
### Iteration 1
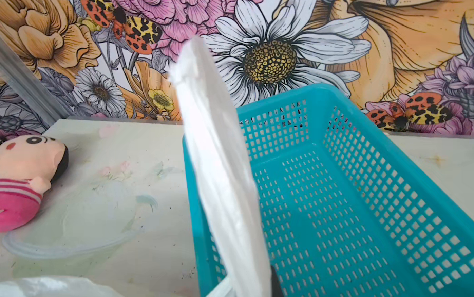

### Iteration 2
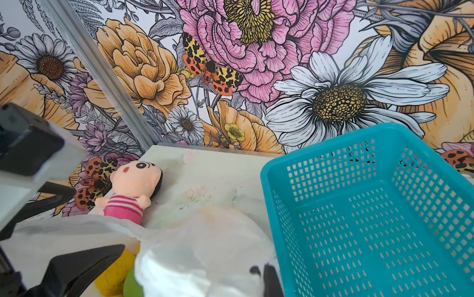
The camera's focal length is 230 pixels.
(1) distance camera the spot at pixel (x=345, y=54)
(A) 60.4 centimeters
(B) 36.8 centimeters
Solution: B
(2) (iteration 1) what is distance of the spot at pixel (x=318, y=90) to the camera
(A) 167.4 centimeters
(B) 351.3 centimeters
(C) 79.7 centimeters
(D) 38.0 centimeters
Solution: D
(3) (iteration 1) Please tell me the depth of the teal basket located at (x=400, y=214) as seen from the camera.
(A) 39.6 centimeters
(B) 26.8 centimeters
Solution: B
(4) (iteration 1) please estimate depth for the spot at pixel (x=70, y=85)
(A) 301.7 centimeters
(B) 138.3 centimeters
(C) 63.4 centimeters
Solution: C
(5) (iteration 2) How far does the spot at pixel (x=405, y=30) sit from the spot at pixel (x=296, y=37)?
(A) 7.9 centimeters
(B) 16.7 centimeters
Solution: B
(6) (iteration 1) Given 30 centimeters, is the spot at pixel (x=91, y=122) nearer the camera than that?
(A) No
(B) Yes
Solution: A
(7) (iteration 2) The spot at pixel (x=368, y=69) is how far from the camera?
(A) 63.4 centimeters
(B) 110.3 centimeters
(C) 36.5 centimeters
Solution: C
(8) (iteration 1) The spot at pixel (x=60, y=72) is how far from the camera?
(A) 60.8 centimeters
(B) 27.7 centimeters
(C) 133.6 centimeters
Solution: A
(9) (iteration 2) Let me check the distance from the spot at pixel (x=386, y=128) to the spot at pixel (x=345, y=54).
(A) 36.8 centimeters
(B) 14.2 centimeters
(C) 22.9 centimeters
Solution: B
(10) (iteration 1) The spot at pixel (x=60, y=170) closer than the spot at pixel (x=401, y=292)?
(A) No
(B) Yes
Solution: A
